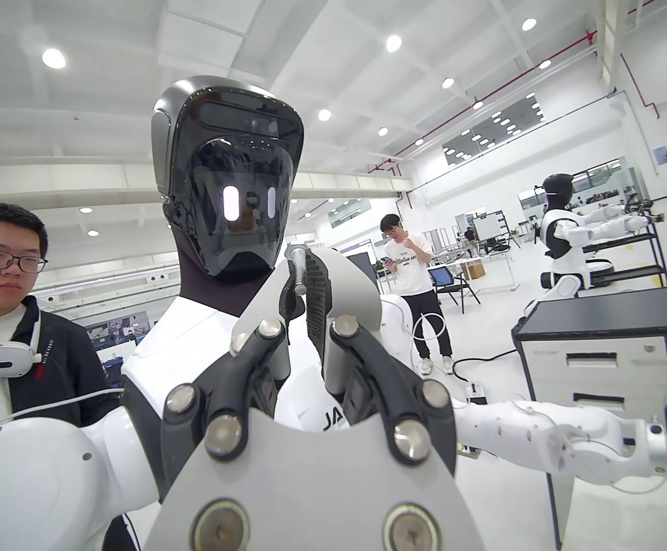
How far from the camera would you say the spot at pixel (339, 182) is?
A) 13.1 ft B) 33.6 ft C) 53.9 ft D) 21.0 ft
D
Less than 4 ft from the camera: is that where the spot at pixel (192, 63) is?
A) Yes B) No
B
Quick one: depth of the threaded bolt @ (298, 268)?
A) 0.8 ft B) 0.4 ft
B
